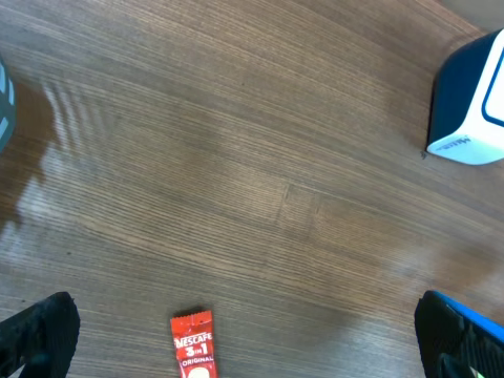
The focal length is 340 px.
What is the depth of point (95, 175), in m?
0.279
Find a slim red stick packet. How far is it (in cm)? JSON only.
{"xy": [190, 327], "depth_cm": 28.4}
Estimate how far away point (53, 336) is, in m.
0.083
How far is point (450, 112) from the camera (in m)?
0.357
